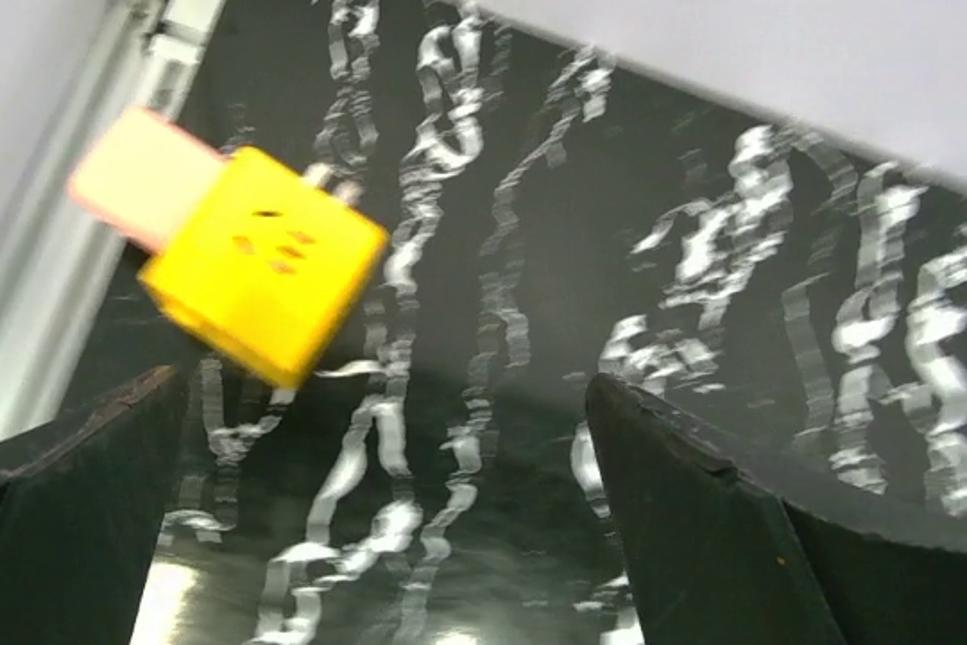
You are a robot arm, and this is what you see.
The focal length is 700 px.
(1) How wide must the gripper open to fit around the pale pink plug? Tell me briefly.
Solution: 1.7 inches, roughly.
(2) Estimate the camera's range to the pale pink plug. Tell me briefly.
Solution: It's roughly 9.6 inches from the lens.
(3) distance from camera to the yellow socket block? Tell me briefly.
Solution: That's 9.2 inches.
